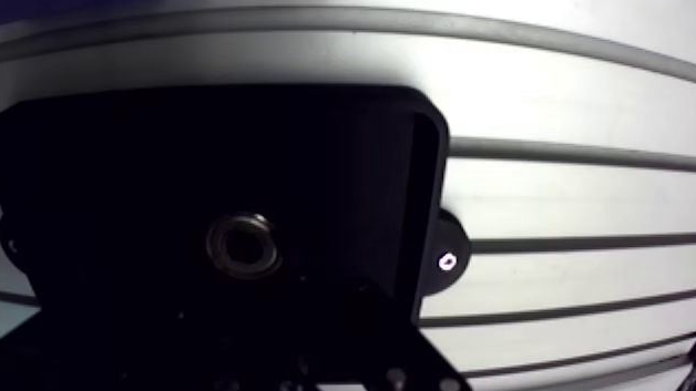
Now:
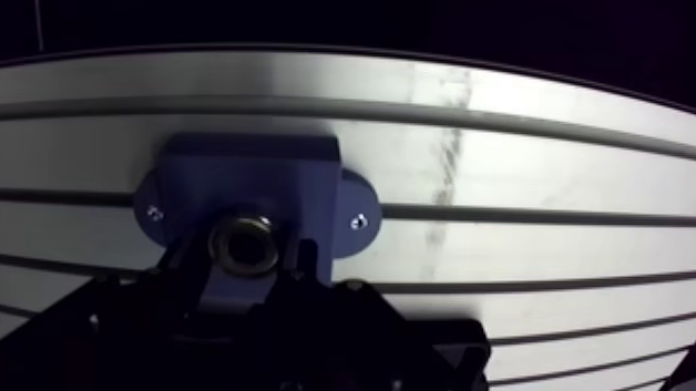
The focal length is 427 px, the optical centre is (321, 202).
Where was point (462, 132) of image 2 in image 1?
out of view
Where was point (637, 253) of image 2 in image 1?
[654, 9]
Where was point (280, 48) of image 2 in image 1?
out of view
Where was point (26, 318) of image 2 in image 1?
out of view
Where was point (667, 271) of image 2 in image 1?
out of view
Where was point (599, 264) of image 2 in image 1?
[599, 11]
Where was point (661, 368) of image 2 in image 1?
out of view
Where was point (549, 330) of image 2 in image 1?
[551, 136]
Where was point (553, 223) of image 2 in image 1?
out of view
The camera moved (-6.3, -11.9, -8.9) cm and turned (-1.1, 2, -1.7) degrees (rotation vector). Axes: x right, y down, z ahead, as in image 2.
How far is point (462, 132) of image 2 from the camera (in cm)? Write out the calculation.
Match in image 1: out of view, so can't triangulate
Depth ≈ 18.5 cm
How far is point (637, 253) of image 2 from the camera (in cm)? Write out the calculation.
Match in image 1: (654, 9)
Lens distortion: too large to triangulate
Depth ≈ 22.5 cm
